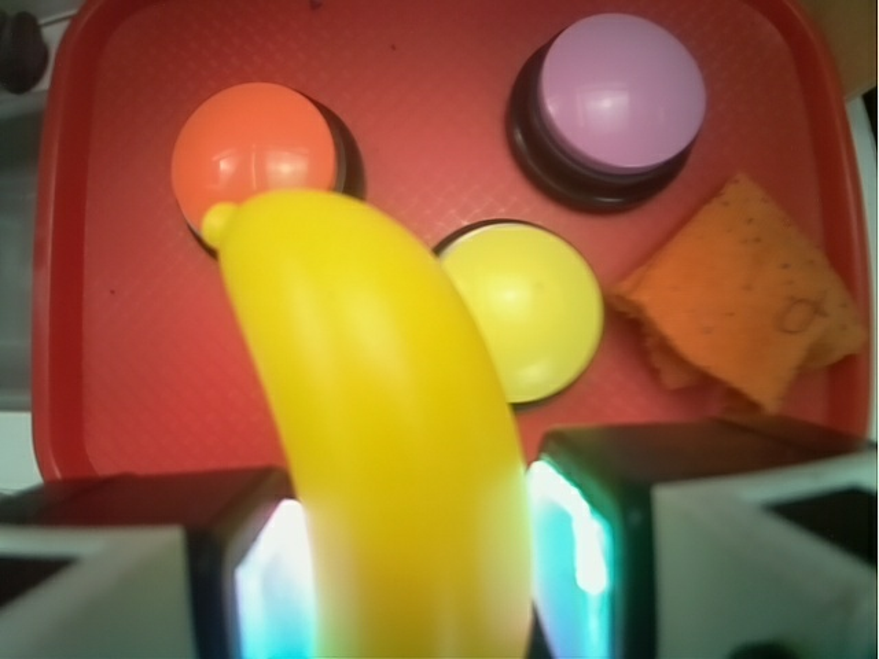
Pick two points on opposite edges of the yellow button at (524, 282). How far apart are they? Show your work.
True size ≈ 7.2 cm
Endpoints: (494, 221), (573, 382)
Size in pixels = √((573 − 494)² + (382 − 221)²) = 179 px
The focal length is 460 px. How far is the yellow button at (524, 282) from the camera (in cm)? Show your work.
Distance = focal length × true size / size in pixels = 460 × 7.2 / 179 = 18.5 cm
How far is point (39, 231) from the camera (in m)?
0.201
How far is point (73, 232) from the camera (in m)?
0.209
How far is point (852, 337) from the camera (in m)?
0.179
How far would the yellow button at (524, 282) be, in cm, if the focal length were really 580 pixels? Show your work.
Distance = focal length × true size / size in pixels = 580 × 7.2 / 179 = 23.3 cm
